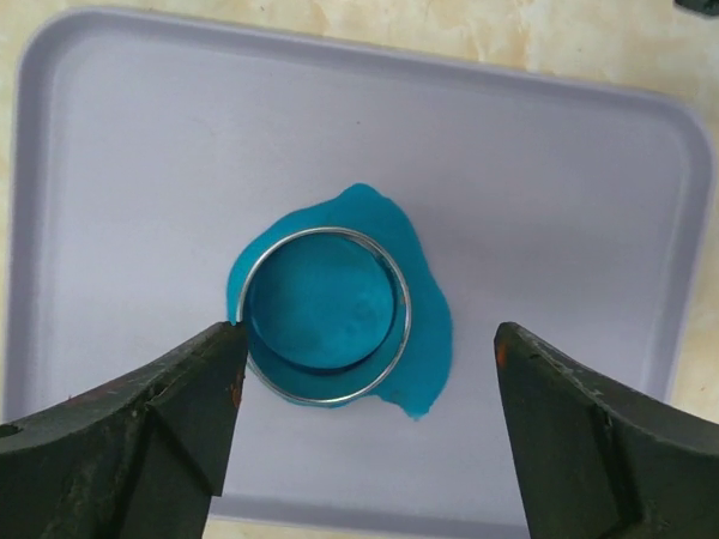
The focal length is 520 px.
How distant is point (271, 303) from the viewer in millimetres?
239

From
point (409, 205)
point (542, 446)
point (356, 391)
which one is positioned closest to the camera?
point (542, 446)

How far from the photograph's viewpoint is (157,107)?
0.760 ft

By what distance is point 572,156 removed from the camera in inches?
9.28

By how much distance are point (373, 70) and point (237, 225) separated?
3.66 inches

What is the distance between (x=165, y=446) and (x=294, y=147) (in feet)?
0.527

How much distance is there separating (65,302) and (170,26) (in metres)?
0.133

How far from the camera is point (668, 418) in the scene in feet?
0.271

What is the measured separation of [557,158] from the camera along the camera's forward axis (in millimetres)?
236

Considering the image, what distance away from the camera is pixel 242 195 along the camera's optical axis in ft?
0.779

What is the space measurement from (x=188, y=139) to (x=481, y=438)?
198 millimetres

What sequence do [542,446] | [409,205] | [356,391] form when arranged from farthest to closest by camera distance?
[409,205], [356,391], [542,446]

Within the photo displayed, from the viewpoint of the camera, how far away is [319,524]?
0.838ft

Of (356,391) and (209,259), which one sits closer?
(356,391)

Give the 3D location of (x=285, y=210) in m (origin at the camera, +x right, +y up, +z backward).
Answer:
(-0.033, 0.027, -0.238)

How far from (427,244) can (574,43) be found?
0.374ft

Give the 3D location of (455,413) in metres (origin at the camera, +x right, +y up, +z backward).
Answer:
(0.047, -0.070, -0.251)

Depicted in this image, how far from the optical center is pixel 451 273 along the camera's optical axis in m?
0.243

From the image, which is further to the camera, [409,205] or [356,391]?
[409,205]

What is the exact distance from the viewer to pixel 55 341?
24.6 cm

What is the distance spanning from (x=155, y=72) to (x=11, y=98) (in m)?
0.066

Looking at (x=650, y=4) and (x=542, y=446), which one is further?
(x=650, y=4)

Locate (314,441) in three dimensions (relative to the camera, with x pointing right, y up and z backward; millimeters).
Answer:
(-22, -83, -253)
